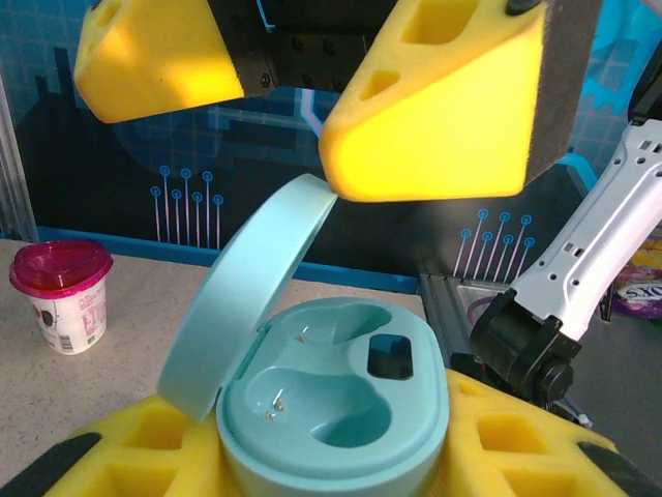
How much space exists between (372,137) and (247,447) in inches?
2.08

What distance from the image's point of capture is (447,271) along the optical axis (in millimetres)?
714

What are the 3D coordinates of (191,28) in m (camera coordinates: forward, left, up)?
(0.139, 0.049, 0.077)

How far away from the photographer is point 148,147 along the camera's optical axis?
656 mm

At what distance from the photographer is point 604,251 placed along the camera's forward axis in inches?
13.26

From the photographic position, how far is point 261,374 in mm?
74

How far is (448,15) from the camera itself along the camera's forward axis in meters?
0.068

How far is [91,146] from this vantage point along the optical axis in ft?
2.172

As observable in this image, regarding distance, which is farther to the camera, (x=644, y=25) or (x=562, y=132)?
(x=644, y=25)

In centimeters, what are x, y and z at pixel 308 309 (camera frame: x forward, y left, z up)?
(9.5, 0.5, -1.4)

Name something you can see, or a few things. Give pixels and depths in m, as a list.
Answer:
- hinged lid (248, 295): 0.063 m
- charging case (340, 414): 0.072 m

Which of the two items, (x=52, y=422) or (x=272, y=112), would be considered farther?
(x=272, y=112)

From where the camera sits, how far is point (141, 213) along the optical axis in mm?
712

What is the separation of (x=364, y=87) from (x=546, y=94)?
0.031 m

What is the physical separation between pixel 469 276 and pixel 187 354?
706 millimetres

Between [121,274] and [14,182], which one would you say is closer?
[121,274]

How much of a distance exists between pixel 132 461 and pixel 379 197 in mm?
58

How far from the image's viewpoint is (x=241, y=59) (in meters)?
0.160
